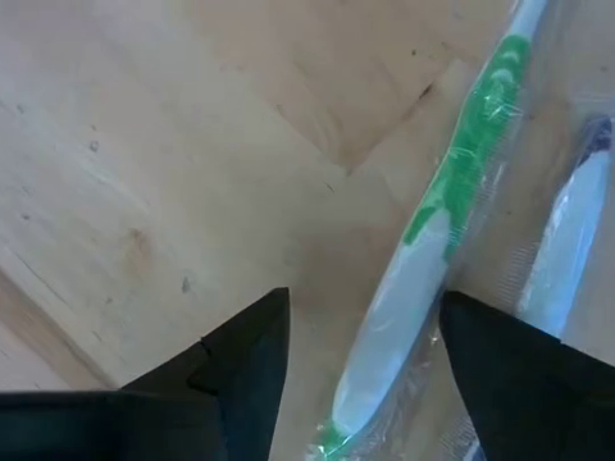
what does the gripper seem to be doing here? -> It seems to be lining up its open fingers to pick up a wrapped toothbrush from the wooden surface.
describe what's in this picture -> A black two-finger gripper is open around a green-and-white toothbrush in clear plastic wrap on a light wooden surface, with another wrapped item with a white and dark blue handle to the right.
Need depth of the green-and-white toothbrush at [455, 192] from the camera. -> Roughly 102 mm
Are the gripper and the green-and-white toothbrush at [455, 192] aligned to within 20 mm? Answer yes or no. -> No
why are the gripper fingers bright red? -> They aren't red, the gripper fingers are black.
